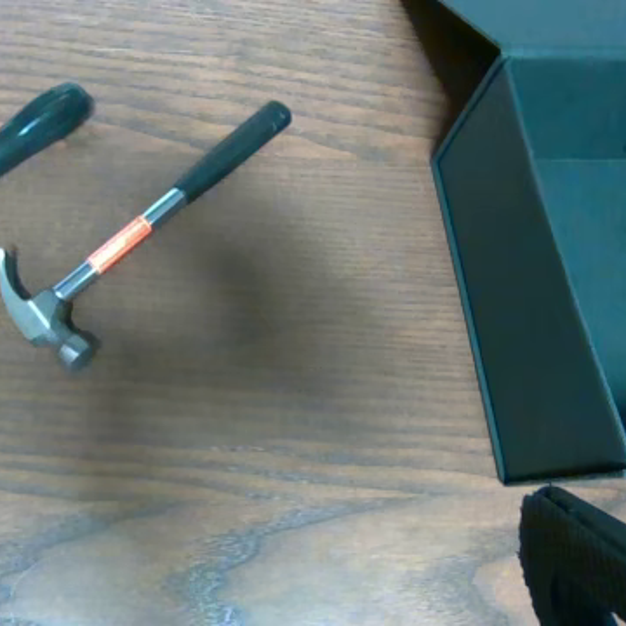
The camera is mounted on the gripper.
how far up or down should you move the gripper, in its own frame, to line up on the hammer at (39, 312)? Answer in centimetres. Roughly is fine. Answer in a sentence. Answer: You'd move 4 centimetres down.
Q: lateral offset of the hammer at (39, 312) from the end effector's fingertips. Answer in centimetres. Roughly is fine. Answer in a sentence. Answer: It's 9 centimetres to the left.
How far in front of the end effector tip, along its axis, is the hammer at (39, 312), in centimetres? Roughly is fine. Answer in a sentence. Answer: That'd be 16 centimetres.
